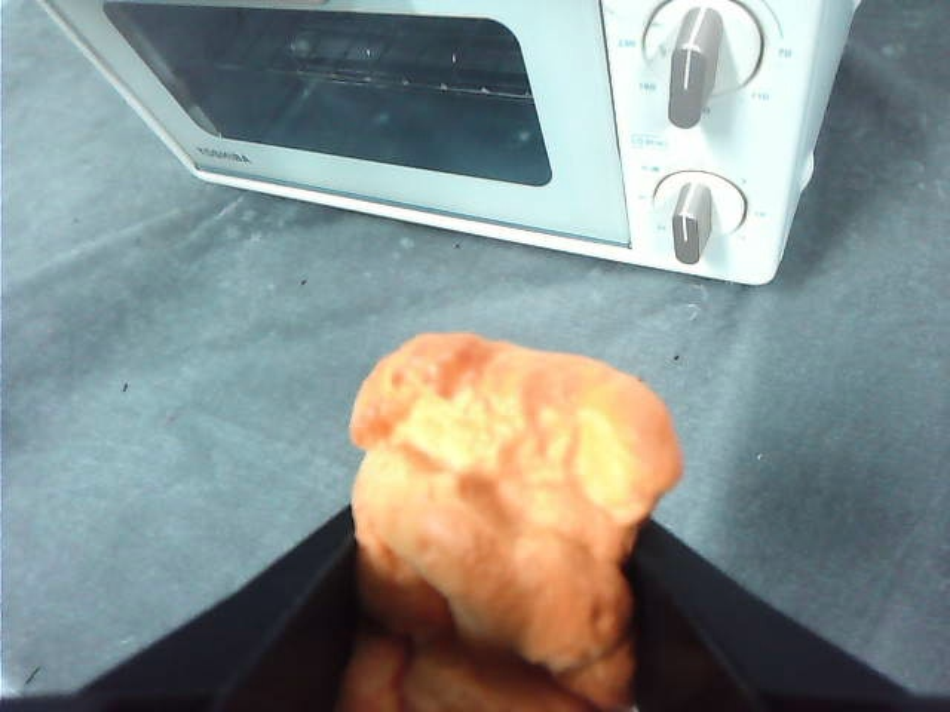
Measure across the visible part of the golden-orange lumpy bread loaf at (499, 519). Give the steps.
Physical size ≈ 4.2 cm
Opposite edges: (354, 490), (630, 545)
Size in pixels = √((630 - 354)² + (545 - 490)²) = 281 px
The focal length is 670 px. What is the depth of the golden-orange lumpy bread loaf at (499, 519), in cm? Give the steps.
Depth = focal length · physical size / size in pixels = 670 · 4.2 / 281 = 10.0 cm
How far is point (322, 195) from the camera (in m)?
0.409
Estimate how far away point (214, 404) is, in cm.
38.9
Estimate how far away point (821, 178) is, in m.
0.355
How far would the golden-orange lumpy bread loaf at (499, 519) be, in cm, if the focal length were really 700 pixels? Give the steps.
Depth = focal length · physical size / size in pixels = 700 · 4.2 / 281 = 10.5 cm
